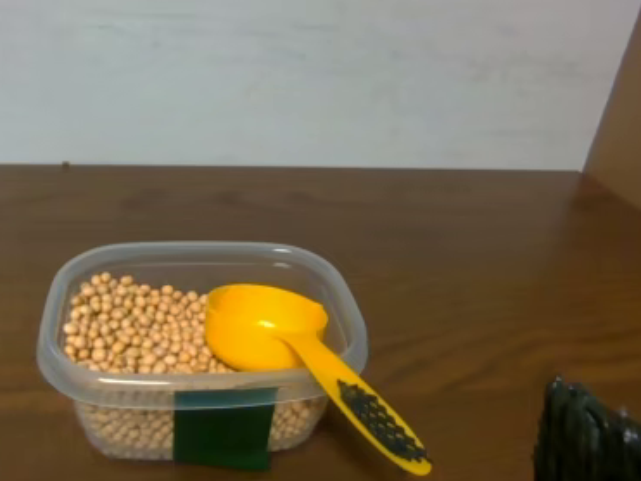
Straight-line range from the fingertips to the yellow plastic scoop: 19.3 centimetres.
